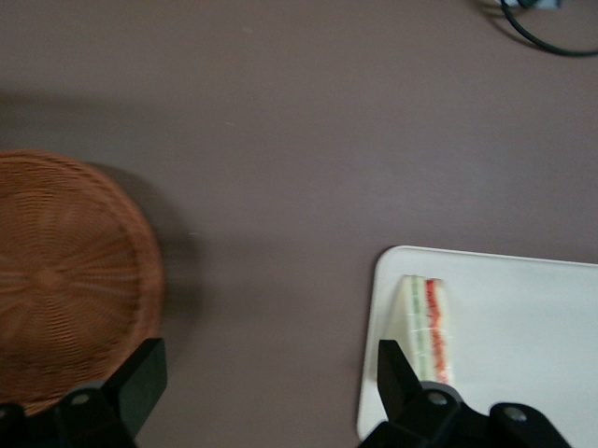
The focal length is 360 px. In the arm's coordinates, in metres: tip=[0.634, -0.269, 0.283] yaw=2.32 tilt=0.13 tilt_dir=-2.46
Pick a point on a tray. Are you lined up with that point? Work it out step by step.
Tray: pixel (522, 346)
Going straight down, the gripper lands at: (288, 263)
Offset right in the picture ≈ 0.298 m
Offset up in the picture ≈ -0.110 m
Picture right, in the arm's axes = (cos(yaw), sin(yaw)) = (cos(2.32), sin(2.32)) = (-0.681, 0.732)
Picture up, in the arm's axes = (-sin(yaw), cos(yaw)) = (-0.732, -0.681)
Move = offset right * picture right + offset up * picture up = 0.298 * (-0.681, 0.732) + (-0.110) * (-0.732, -0.681) = (-0.122, 0.293) m
New position = tip + move = (0.634, -0.269) + (-0.122, 0.293) = (0.512, 0.024) m
Distance to move = sqrt((-0.122)^2 + 0.293^2) = 0.317 m
Lined up (within 0.02 m)? 0.317 >= 0.02, so no
